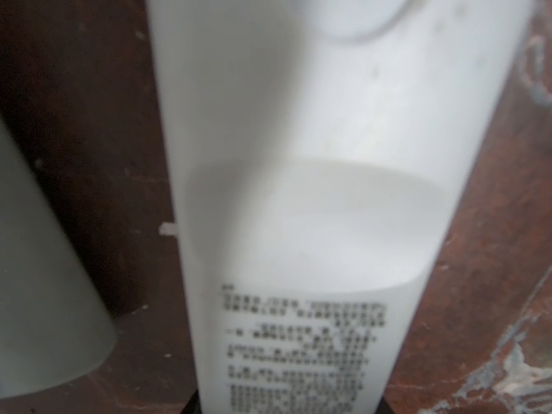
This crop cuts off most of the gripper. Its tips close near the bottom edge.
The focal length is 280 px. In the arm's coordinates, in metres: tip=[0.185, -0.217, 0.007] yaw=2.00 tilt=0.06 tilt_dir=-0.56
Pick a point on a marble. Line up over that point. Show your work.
Marble: pixel (538, 381)
Spot straight below the gripper: (286, 404)
Error right in the picture ~ 0.080 m
Error up in the picture ~ 0.011 m
Picture right, in the arm's axes = (cos(yaw), sin(yaw)) = (cos(2.00), sin(2.00)) = (-0.416, 0.909)
Picture up, in the arm's axes = (-sin(yaw), cos(yaw)) = (-0.909, -0.416)
Move = error right * picture right + error up * picture up = 0.080 * (-0.416, 0.909) + 0.011 * (-0.909, -0.416) = (-0.043, 0.068) m
New position = tip + move = (0.185, -0.217) + (-0.043, 0.068) = (0.142, -0.149) m
Length of the move = sqrt((-0.043)**2 + 0.068**2) = 0.080 m
Lined up to begin with (within 0.02 m)? 0.080 >= 0.02, so no
